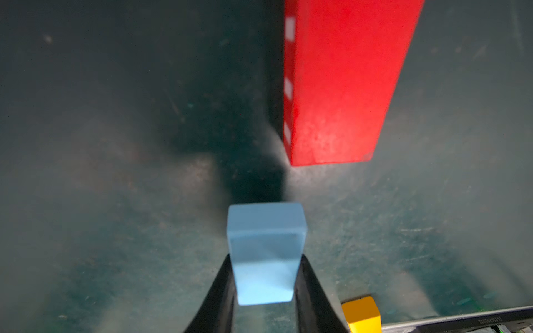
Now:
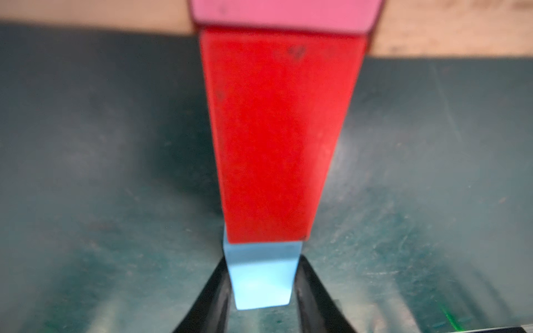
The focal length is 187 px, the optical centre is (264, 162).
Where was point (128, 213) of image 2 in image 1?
[169, 137]
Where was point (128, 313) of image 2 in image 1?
[152, 279]
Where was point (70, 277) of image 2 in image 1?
[99, 226]
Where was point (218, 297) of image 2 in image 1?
on the gripper
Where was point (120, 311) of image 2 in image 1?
[144, 275]
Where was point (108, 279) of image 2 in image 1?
[137, 230]
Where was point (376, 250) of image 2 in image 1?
[414, 193]
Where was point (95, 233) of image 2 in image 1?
[132, 164]
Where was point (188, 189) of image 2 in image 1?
[235, 103]
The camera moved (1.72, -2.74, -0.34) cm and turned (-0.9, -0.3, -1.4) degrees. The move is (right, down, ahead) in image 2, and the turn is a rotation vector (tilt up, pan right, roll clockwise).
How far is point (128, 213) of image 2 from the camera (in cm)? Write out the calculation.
In image 1: (169, 137)
Lens distortion: small
Corrected for the turn = (169, 137) rotated by (0.9, 0.3, 1.4) degrees = (171, 132)
Parallax in y = 132 - 213 = -81 px
Pixels from centre = 132 - 162 = -30 px
Depth = (focal length * move down - pixels from centre * move ahead) / parallax = (187 * (-2.74) - (-30) * (-0.34)) / (-81) = (-512.38 - 10.2) / (-81) = -522.58 / (-81) = 6.5 cm
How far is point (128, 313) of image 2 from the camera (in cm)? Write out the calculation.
In image 1: (152, 279)
Lens distortion: small, but non-square pixels can throw off triangulation
Depth: about 12.0 cm
